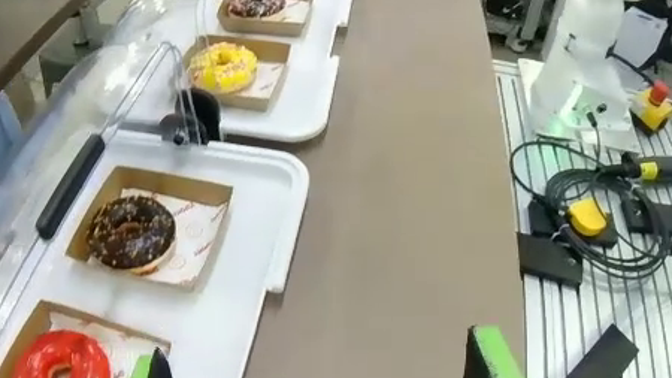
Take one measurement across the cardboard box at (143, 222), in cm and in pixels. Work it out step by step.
Real size ≈ 14.5 cm
Opposite edges: (87, 210), (219, 240)
Size in the image = √((219 - 87)² + (240 - 210)²) = 135 px
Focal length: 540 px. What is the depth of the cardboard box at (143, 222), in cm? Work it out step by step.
Depth = focal length · real size / size in the image = 540 · 14.5 / 135 = 58.0 cm
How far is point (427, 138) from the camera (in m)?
0.67
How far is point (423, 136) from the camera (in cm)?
67.4
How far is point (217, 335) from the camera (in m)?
0.48
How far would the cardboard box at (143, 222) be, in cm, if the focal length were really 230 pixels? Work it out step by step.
Depth = focal length · real size / size in the image = 230 · 14.5 / 135 = 24.7 cm
